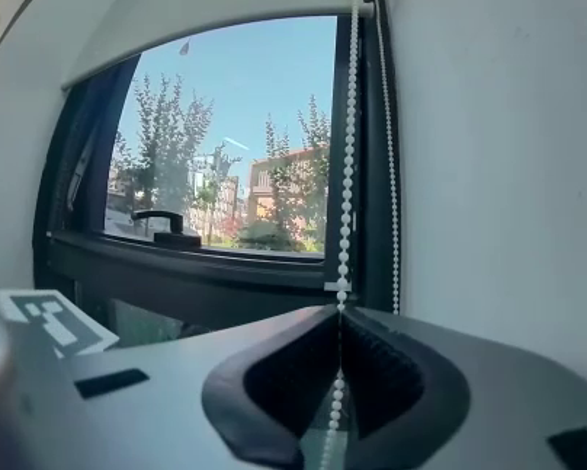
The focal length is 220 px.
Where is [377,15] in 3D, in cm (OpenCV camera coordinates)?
(10.1, -30.4, 20.0)

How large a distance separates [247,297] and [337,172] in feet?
0.645

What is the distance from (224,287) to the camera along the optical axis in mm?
298

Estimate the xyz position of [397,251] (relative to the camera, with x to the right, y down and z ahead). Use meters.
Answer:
(0.101, 0.018, 0.202)

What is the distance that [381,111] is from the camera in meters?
0.206

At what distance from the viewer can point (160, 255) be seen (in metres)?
0.325

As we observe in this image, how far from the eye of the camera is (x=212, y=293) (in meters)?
0.303

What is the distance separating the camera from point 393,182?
20.2cm

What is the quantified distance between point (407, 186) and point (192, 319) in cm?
33.3

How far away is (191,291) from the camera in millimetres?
313

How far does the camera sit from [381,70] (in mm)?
206

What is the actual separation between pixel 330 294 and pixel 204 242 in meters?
0.295

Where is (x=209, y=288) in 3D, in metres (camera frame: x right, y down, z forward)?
(-0.115, 0.074, 0.304)

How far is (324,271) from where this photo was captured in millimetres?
254

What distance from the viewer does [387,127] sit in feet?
0.669
